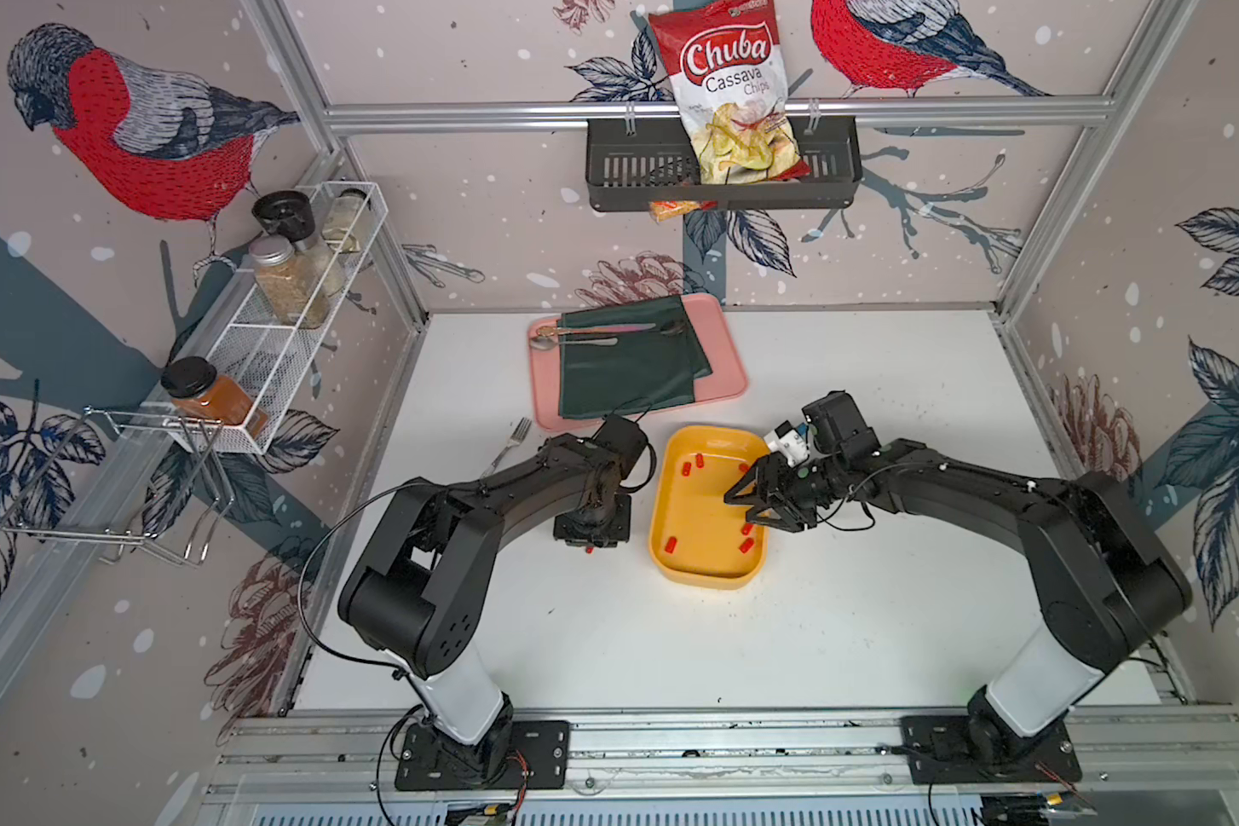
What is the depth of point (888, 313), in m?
1.25
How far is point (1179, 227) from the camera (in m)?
0.84
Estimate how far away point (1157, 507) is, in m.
0.90
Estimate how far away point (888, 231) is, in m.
1.18
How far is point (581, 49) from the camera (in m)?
0.91
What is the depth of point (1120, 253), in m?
0.96
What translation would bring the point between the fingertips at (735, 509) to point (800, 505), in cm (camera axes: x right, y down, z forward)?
7.7, -2.3, -7.2
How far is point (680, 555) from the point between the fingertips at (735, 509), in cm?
11.6
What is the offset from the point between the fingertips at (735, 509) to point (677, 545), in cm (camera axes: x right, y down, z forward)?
-8.2, 6.7, 5.0
